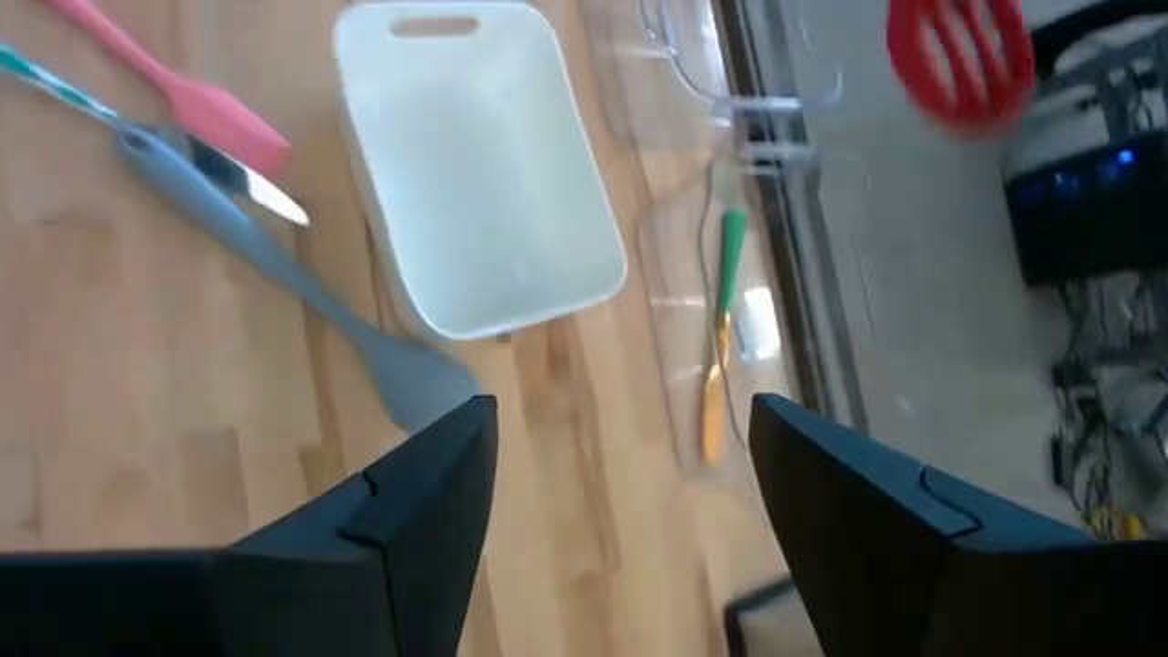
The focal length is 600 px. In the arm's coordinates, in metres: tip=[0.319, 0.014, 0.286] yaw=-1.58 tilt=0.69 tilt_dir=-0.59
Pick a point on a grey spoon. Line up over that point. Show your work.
Grey spoon: at (424, 380)
Going straight down, the gripper lands at: (404, 437)
Offset right in the image: about 0.010 m
Offset up in the image: about 0.036 m
Image right, in the arm's axes = (cos(yaw), sin(yaw)) = (cos(-1.58), sin(-1.58)) = (-0.009, -1.000)
Image up, in the arm's axes = (-sin(yaw), cos(yaw)) = (1.000, -0.009)
Move = offset right * image right + offset up * image up = 0.010 * (-0.009, -1.000) + 0.036 * (1.000, -0.009) = (0.036, -0.010) m
Goal = tip + move = (0.319, 0.014) + (0.036, -0.010) = (0.355, 0.004) m
Distance to move = sqrt(0.036^2 + (-0.010)^2) = 0.037 m
Lined up already (within 0.02 m)? 0.037 >= 0.02, so no
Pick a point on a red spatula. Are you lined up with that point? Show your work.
Red spatula: at (208, 112)
Going straight down, the gripper lands at: (404, 437)
Offset right in the image: about -0.128 m
Offset up in the image: about 0.187 m
Image right, in the arm's axes = (cos(yaw), sin(yaw)) = (cos(-1.58), sin(-1.58)) = (-0.009, -1.000)
Image up, in the arm's axes = (-sin(yaw), cos(yaw)) = (1.000, -0.009)
Move = offset right * image right + offset up * image up = -0.128 * (-0.009, -1.000) + 0.187 * (1.000, -0.009) = (0.188, 0.126) m
Goal = tip + move = (0.319, 0.014) + (0.188, 0.126) = (0.507, 0.140) m
Distance to move = sqrt(0.188^2 + 0.126^2) = 0.226 m
Lined up (within 0.02 m)? 0.226 >= 0.02, so no
